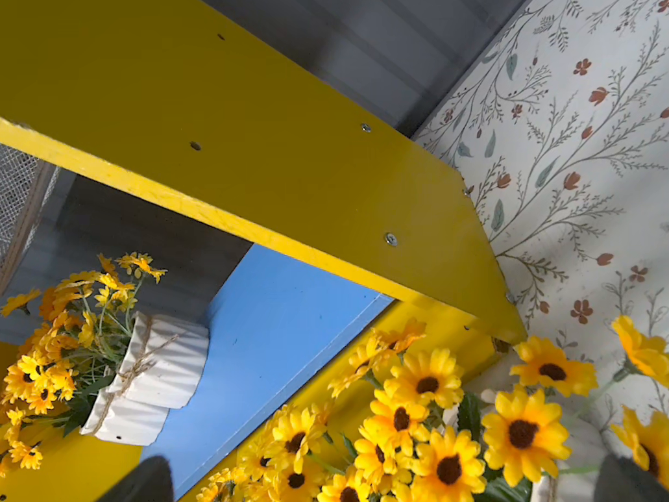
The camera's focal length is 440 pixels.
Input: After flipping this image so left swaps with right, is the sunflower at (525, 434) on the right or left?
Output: Left.
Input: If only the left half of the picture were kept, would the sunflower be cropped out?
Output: Yes.
